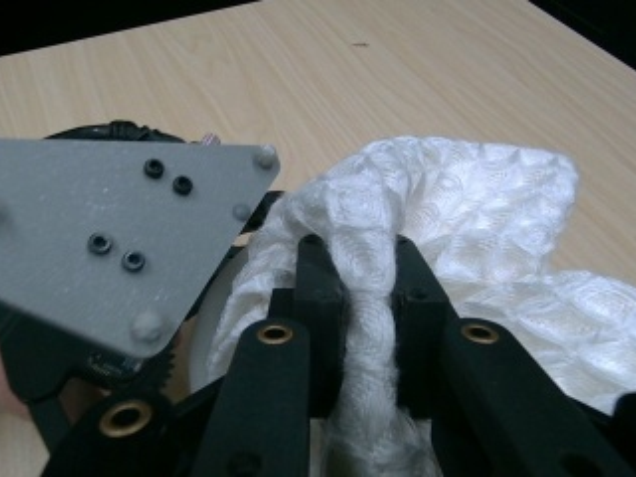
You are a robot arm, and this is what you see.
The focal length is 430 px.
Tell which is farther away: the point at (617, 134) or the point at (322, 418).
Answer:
point at (617, 134)
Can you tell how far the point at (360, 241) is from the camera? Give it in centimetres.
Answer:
8.6
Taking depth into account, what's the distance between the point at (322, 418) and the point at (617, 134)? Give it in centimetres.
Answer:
38.0
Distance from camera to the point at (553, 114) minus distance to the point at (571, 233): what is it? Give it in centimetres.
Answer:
7.2
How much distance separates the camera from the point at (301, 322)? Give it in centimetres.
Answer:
7.5
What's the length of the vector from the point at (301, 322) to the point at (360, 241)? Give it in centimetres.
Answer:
2.1
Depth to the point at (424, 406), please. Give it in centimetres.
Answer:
8.0
